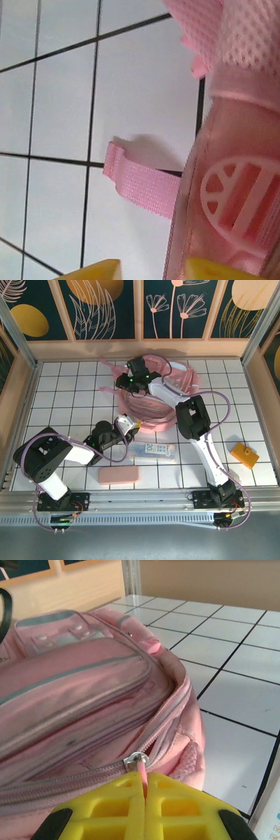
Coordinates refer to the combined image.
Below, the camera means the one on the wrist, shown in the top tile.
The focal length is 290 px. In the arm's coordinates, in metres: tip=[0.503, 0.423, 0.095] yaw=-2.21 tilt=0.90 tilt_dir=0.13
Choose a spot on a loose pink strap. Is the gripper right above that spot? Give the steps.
Loose pink strap: at (143, 181)
Spot straight below the gripper: (246, 246)
Offset right in the picture ≈ -0.067 m
Offset up in the picture ≈ 0.037 m
Picture right, in the arm's axes = (cos(yaw), sin(yaw)) = (cos(-2.21), sin(-2.21)) = (-0.597, -0.803)
Picture up, in the arm's axes = (-sin(yaw), cos(yaw)) = (0.803, -0.597)
Move = offset right × picture right + offset up × picture up = -0.067 × (-0.597, -0.803) + 0.037 × (0.803, -0.597) = (0.070, 0.032) m
Target = tip + move = (0.503, 0.423) + (0.070, 0.032) = (0.573, 0.455) m
Length of the move = √(0.070² + 0.032²) = 0.077 m
Lined up (within 0.02 m)? 0.077 ≥ 0.02, so no
